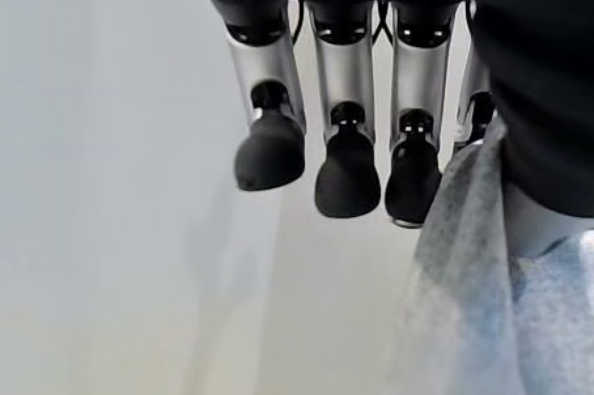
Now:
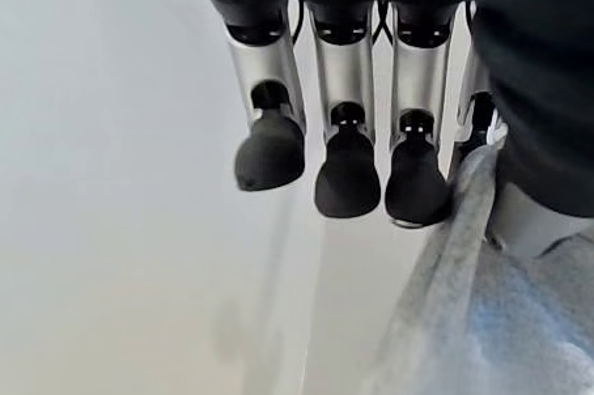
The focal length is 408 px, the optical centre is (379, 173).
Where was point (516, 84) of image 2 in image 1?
on the gripper
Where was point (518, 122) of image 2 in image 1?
on the gripper
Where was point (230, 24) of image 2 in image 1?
on the gripper
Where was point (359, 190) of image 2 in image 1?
on the gripper
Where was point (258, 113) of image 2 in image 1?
on the gripper
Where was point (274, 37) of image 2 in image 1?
on the gripper
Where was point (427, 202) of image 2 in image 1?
on the gripper
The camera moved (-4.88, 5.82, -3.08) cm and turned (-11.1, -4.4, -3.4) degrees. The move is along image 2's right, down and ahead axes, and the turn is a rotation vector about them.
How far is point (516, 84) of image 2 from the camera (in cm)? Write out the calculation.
Match in image 1: it moves with the camera, so can't triangulate
Estimated depth ≈ 6.6 cm
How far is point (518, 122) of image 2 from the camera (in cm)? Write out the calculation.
Match in image 1: it moves with the camera, so can't triangulate
Estimated depth ≈ 7.3 cm
